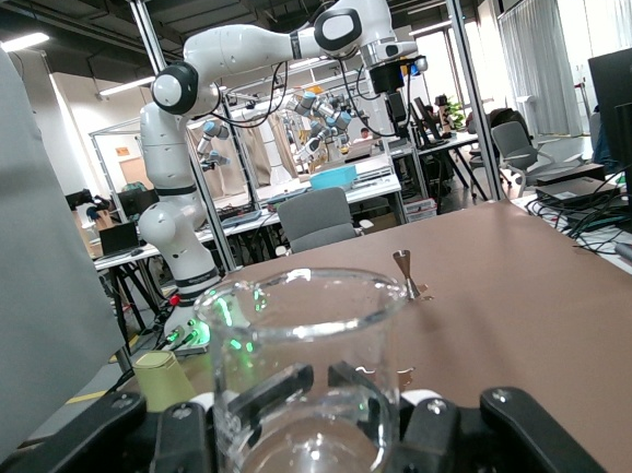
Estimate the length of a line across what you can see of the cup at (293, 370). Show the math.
Physical span ≈ 4.4 cm
Edge pixels: (214, 370), (396, 370)
Apparent span = 396 - 214 = 182 px
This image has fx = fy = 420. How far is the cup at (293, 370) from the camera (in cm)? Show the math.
Depth = focal length · physical span / apparent span = 420 · 4.4 / 182 = 10.2 cm
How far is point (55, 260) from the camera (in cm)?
169.3
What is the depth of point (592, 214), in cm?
119.8
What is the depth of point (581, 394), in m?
0.61
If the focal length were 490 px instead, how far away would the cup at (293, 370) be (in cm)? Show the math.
Depth = focal length · physical span / apparent span = 490 · 4.4 / 182 = 11.8 cm
